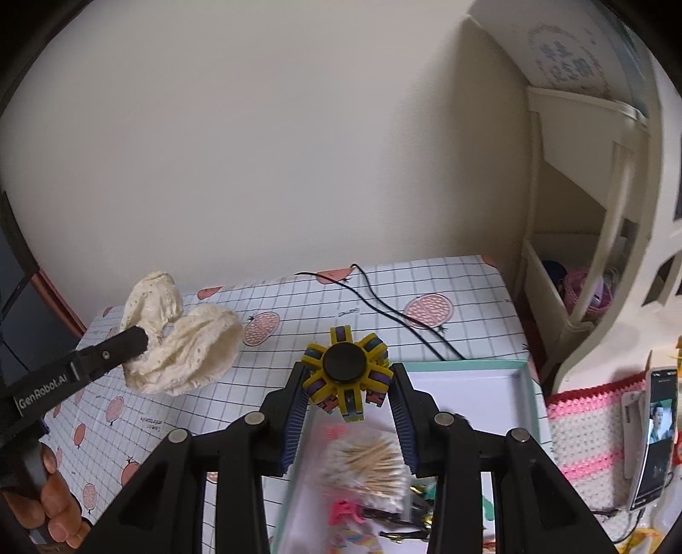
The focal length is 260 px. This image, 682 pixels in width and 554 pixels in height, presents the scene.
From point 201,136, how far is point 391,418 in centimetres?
52.0

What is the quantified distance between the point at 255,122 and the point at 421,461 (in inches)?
17.65

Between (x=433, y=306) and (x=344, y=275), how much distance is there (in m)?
0.180

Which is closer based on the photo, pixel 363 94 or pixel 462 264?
pixel 363 94

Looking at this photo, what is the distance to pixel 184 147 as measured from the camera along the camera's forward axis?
0.352 m

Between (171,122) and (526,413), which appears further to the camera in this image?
(171,122)

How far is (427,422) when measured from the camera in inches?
2.98

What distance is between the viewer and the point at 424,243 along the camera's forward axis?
1.477 feet

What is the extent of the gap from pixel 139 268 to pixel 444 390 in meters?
0.765

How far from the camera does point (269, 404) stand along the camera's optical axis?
3.38 inches

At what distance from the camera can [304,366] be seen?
10.8cm

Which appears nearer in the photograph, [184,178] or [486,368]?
[486,368]

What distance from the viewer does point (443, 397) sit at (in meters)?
0.277

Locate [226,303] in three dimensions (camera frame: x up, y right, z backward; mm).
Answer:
(-11, -251, -521)

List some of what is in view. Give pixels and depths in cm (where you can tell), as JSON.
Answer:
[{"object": "phone", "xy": [654, 431]}, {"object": "black cable", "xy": [395, 319]}, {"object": "pink clip", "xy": [343, 509], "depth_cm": 19.7}, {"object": "yellow spinner toy", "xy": [345, 375], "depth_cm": 9.9}, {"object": "crocheted basket", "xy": [588, 422]}, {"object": "mint-rimmed white tray", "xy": [478, 365], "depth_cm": 29.4}]

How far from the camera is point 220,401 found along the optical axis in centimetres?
35.2

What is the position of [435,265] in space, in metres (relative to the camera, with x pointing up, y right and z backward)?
(0.059, 0.164, -0.452)

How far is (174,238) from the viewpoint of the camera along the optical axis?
48.9cm
